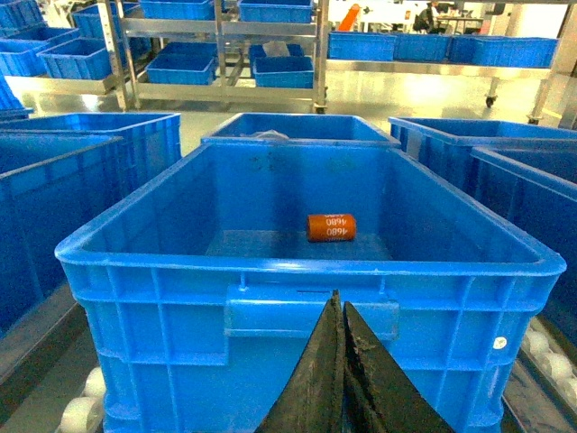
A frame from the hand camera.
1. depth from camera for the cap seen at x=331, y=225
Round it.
0.60 m
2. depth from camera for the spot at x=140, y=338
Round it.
0.24 m
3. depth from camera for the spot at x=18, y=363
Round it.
0.33 m
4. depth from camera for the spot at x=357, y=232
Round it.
0.65 m
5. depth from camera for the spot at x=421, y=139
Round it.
0.80 m
